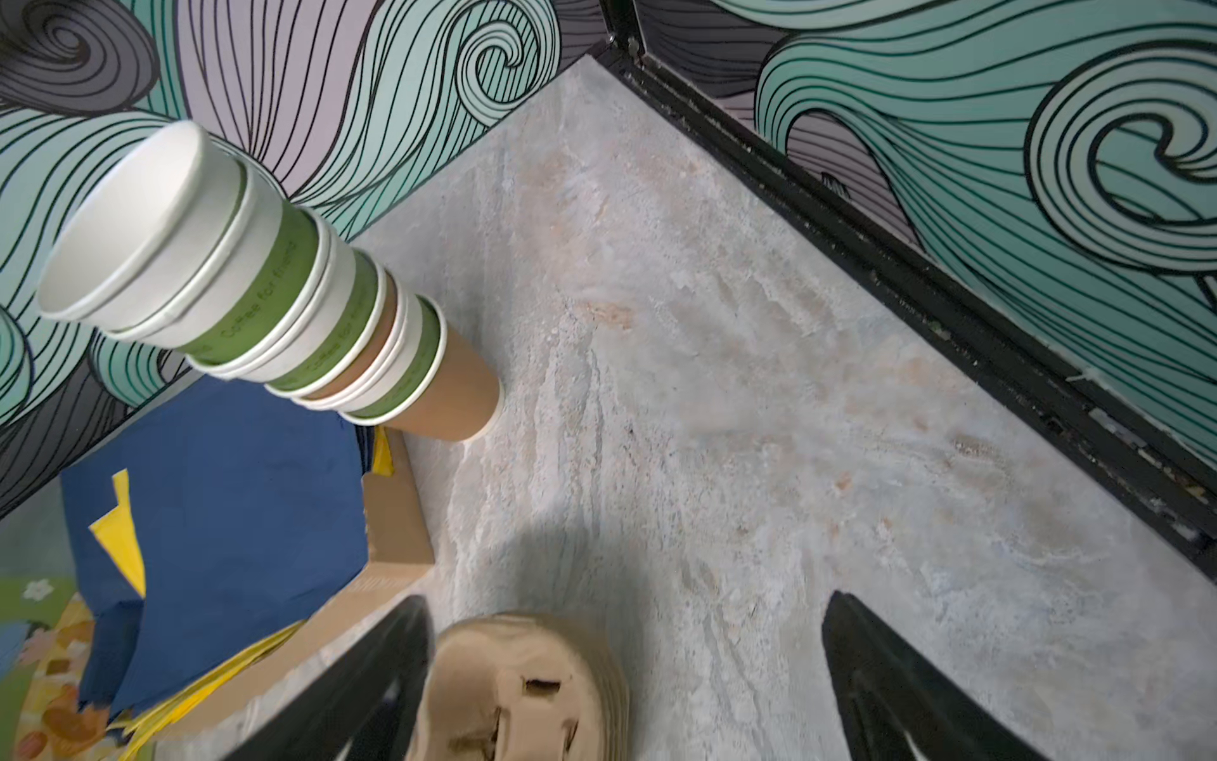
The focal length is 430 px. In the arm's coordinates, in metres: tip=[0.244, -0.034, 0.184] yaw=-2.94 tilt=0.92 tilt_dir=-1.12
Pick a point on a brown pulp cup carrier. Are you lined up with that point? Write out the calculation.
Brown pulp cup carrier: at (526, 695)
Spot straight below the gripper: (716, 591)
Error right in the image ≈ -0.099 m
Error up in the image ≈ -0.046 m
Image right, in the arm's axes = (cos(yaw), sin(yaw)) = (cos(-2.94), sin(-2.94)) = (-0.980, -0.200)
Image up, in the arm's axes = (-sin(yaw), cos(yaw)) = (0.200, -0.980)
Move = error right * image right + error up * image up = -0.099 * (-0.980, -0.200) + (-0.046) * (0.200, -0.980) = (0.088, 0.065) m
Goal = tip + move = (0.244, -0.034) + (0.088, 0.065) = (0.332, 0.031) m
Length of the move = sqrt(0.088^2 + 0.065^2) = 0.109 m
Lined up (within 0.02 m)? 0.109 >= 0.02, so no
